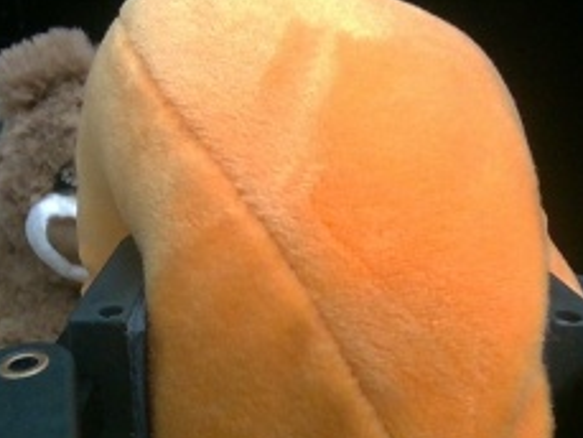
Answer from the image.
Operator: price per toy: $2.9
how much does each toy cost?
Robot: each toy costs $2.9.
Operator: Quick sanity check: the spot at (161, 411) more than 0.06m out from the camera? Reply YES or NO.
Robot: YES
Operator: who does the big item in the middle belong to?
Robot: i can't tell who owns it from the photo.
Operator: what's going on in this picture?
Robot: a soft orange plush thing is up close between dark gripper parts, with something brown and fuzzy behind it on the left.
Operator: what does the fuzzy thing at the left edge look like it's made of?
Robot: it looks like soft, plush fake fur.
